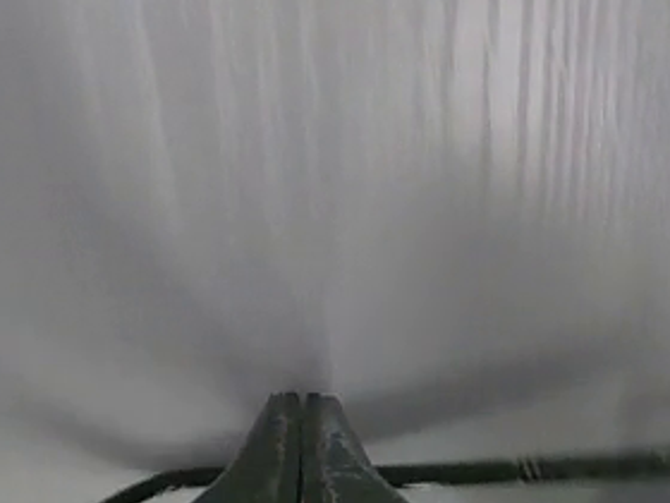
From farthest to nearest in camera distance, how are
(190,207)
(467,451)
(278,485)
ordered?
(467,451) → (190,207) → (278,485)

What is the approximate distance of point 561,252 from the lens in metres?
0.147

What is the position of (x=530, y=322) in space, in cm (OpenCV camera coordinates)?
(3.1, 1.1, 15.0)

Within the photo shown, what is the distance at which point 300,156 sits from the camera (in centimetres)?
13.3

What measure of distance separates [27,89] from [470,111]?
61 mm

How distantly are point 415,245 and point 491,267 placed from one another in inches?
0.51

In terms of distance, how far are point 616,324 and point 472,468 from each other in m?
0.034

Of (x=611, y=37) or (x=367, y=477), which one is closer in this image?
(x=367, y=477)

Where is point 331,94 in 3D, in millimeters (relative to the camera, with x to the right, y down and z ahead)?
(-1, -22, 131)

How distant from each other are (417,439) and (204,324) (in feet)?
0.135

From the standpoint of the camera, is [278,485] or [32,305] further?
[32,305]

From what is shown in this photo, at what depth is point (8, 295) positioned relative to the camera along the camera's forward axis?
0.433 feet

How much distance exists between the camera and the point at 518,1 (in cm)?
13.2

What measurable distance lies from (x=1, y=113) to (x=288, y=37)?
0.039m

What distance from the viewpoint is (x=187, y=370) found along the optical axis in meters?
0.141

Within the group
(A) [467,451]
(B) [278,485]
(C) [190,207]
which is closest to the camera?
(B) [278,485]

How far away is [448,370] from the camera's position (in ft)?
0.493

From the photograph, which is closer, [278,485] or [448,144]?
[278,485]

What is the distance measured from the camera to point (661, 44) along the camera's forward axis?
0.139m

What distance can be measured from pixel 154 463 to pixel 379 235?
51mm

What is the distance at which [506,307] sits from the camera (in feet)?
0.487

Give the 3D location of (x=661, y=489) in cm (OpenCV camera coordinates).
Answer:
(5.8, 4.3, 16.8)

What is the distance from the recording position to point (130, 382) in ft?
0.460
